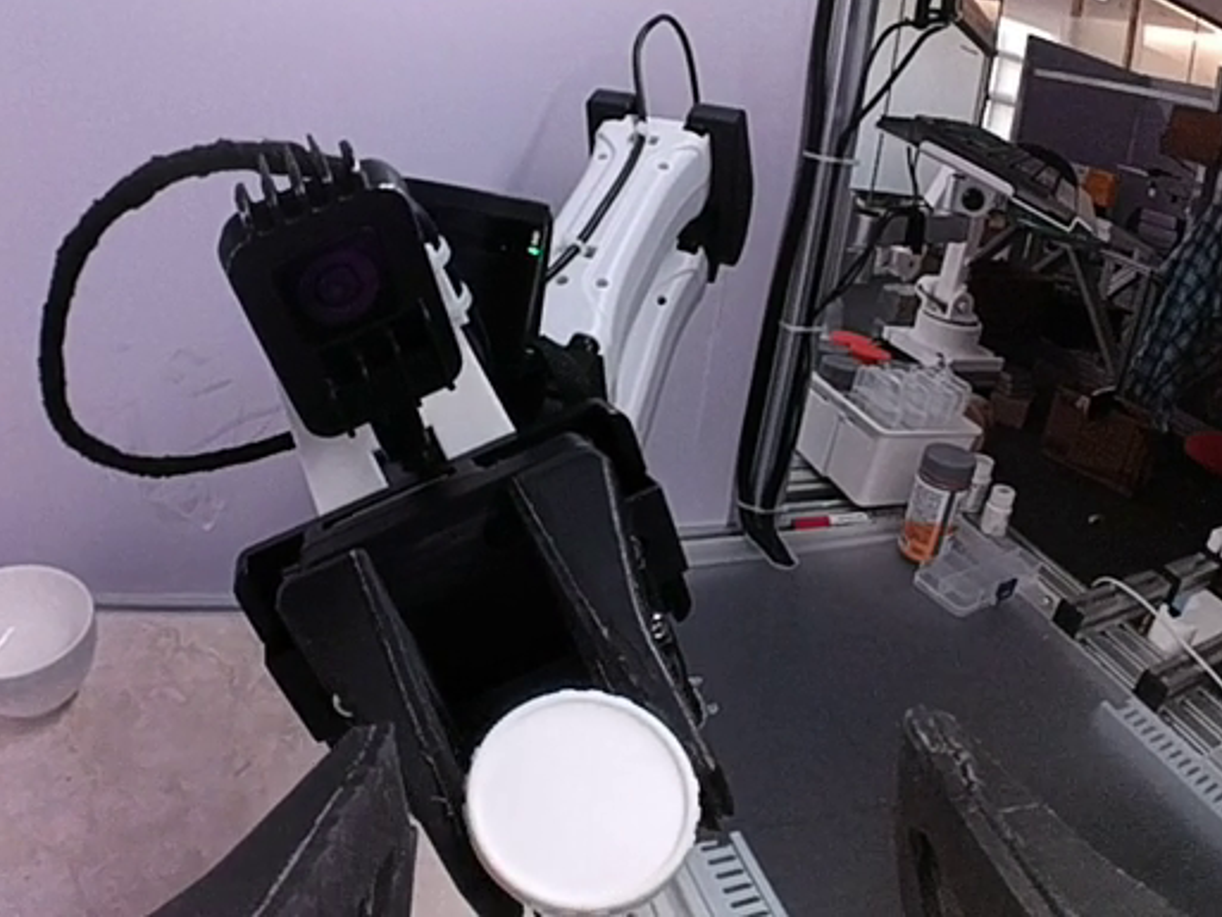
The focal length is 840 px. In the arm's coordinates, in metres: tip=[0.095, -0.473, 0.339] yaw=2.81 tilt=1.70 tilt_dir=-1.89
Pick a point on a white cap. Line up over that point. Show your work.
White cap: at (582, 811)
Where the gripper would land: (651, 763)
Offset right in the image ≈ -0.008 m
Offset up in the image ≈ -0.007 m
Image right, in the arm's axes = (cos(yaw), sin(yaw)) = (cos(2.81), sin(2.81)) = (-0.946, 0.326)
Image up, in the arm's axes = (-sin(yaw), cos(yaw)) = (-0.326, -0.946)
Move = offset right * image right + offset up * image up = -0.008 * (-0.946, 0.326) + (-0.007) * (-0.326, -0.946) = (0.010, 0.004) m
New position = tip + move = (0.095, -0.473) + (0.010, 0.004) = (0.105, -0.469) m
Distance to move = sqrt(0.010^2 + 0.004^2) = 0.011 m
Already lined up (within 0.02 m)? 0.011 < 0.02, so yes
